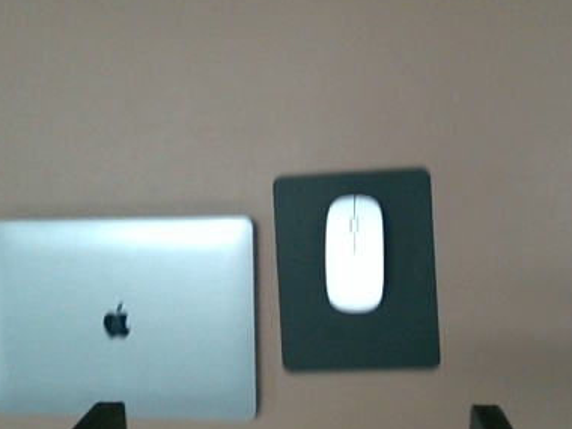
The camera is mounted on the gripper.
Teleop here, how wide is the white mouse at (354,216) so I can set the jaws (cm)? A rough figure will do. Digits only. 6
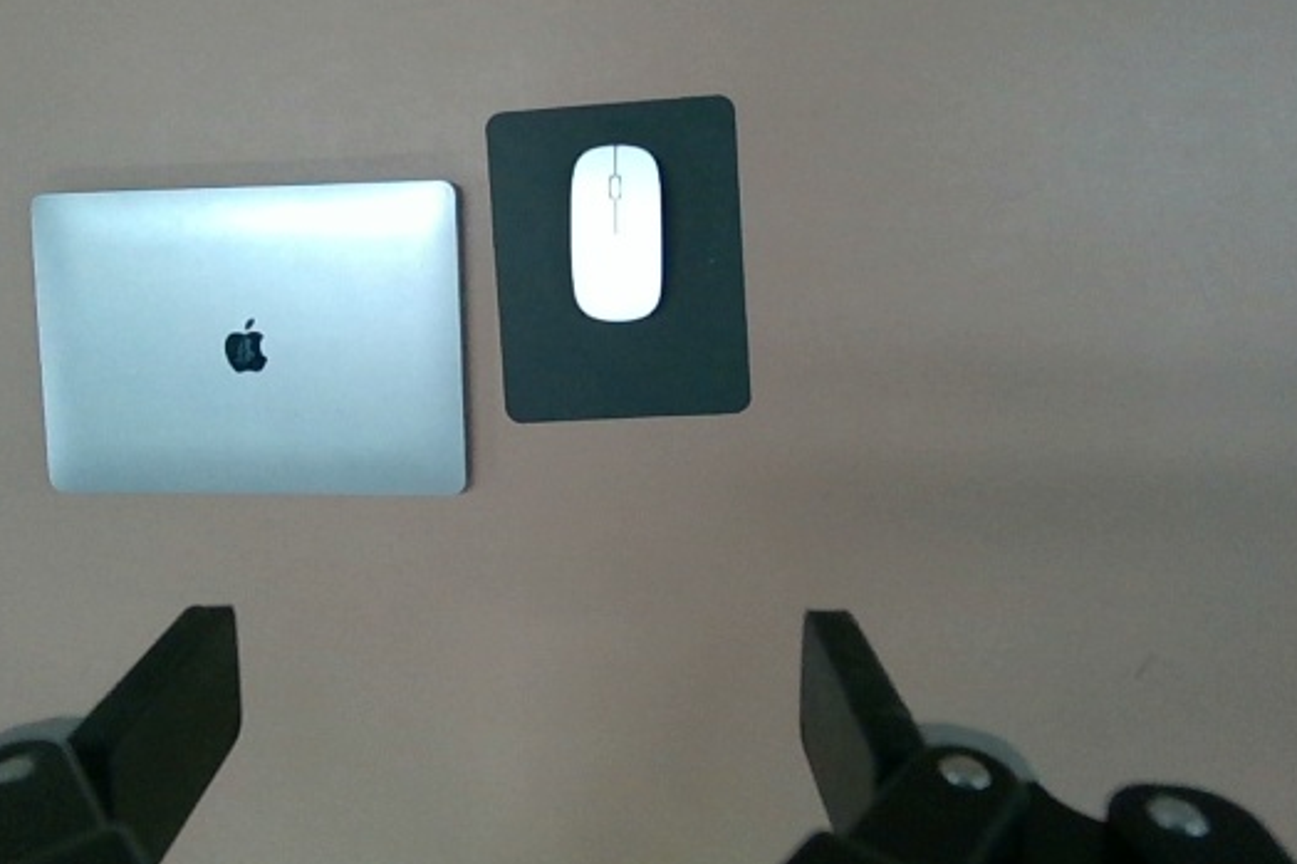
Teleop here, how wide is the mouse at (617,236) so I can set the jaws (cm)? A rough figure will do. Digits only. 6
